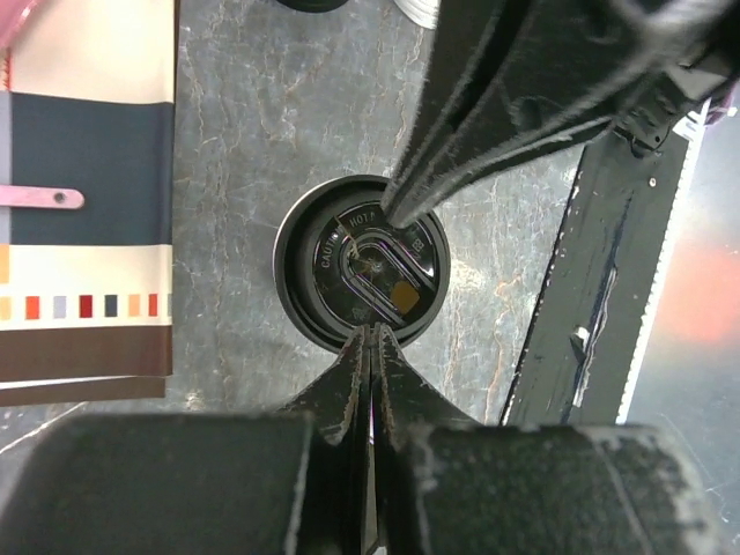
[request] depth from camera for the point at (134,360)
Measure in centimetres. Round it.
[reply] 29
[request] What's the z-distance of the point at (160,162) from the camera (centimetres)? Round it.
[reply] 29
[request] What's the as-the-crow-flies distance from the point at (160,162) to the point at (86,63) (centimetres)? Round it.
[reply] 7
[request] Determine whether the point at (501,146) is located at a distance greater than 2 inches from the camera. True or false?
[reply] true
